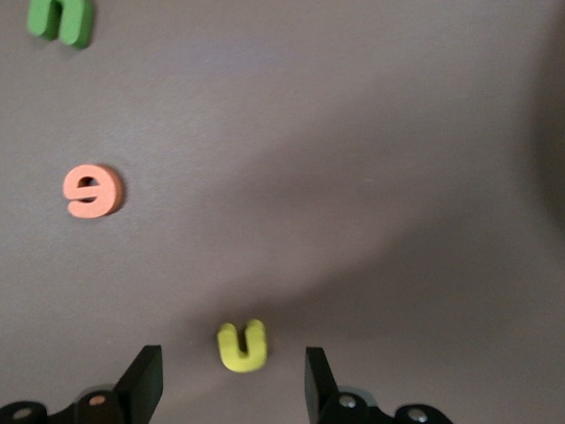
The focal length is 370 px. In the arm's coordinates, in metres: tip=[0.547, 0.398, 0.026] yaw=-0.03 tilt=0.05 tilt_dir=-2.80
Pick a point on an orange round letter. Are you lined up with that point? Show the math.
Orange round letter: at (93, 189)
Spot straight below the gripper: (240, 342)
Error right in the picture ≈ -0.070 m
Error up in the picture ≈ 0.078 m
Picture right, in the arm's axes = (cos(yaw), sin(yaw)) = (cos(-0.03), sin(-0.03)) = (1.000, -0.030)
Picture up, in the arm's axes = (-sin(yaw), cos(yaw)) = (0.030, 1.000)
Move = error right * picture right + error up * picture up = -0.070 * (1.000, -0.030) + 0.078 * (0.030, 1.000) = (-0.068, 0.080) m
Goal = tip + move = (0.547, 0.398) + (-0.068, 0.080) = (0.479, 0.478) m
Length of the move = sqrt((-0.068)^2 + 0.080^2) = 0.105 m
Lined up (within 0.02 m)? 0.105 >= 0.02, so no
